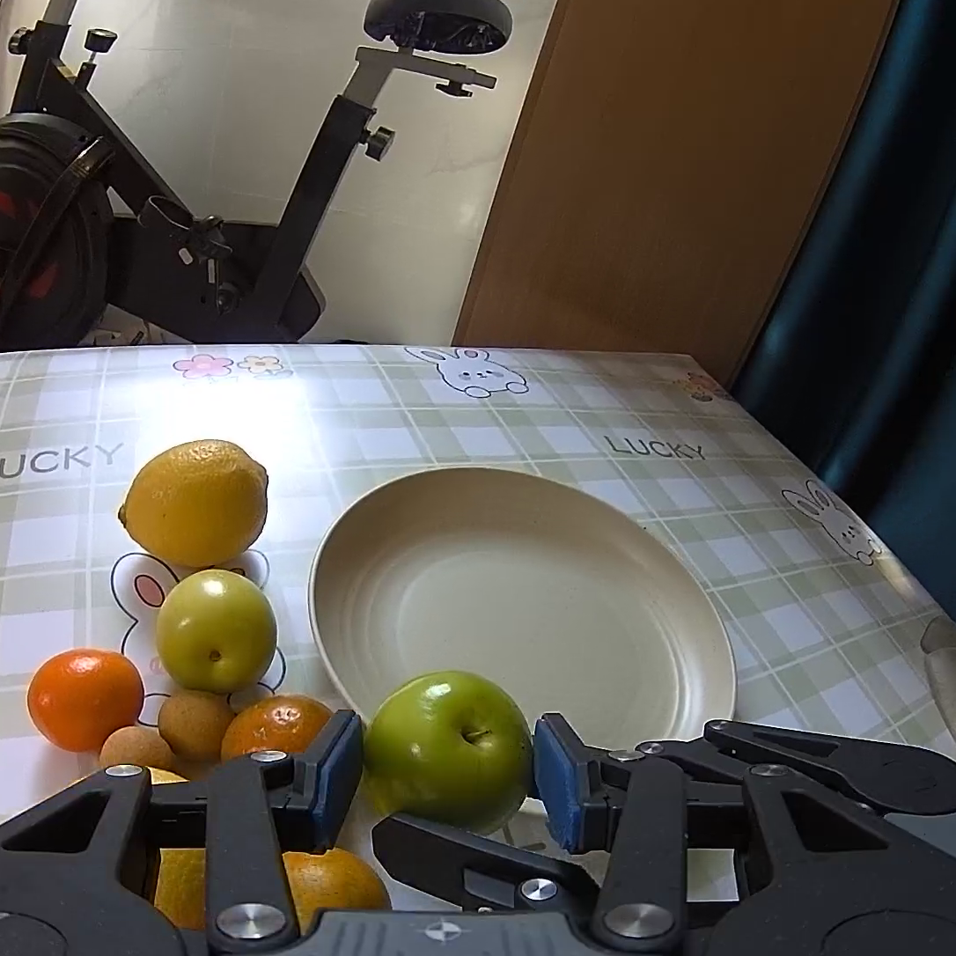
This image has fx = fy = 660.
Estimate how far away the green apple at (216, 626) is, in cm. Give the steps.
Real span ≈ 4.4 cm
Endpoints: (216, 569), (216, 693)
Span in the image = 693 − 569 = 124 px
Distance = focal length × real span / span in the image = 660 × 4.4 / 124 = 23.4 cm
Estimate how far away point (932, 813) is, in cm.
12.8
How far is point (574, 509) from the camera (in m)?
0.340
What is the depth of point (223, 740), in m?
0.202
